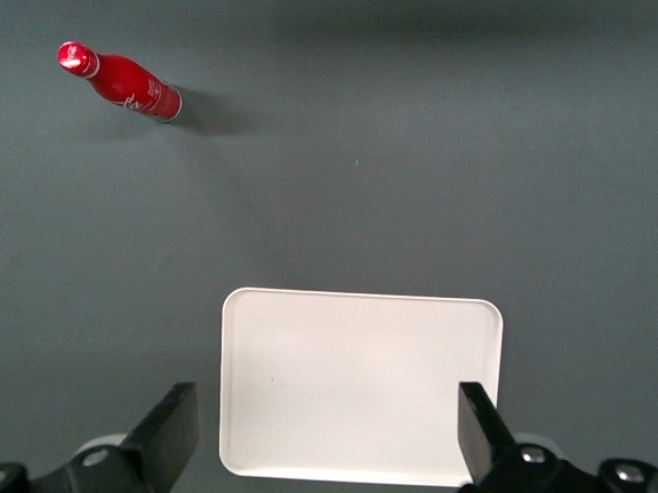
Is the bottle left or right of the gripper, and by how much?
22.9 centimetres left

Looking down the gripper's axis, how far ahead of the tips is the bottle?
31.5 centimetres

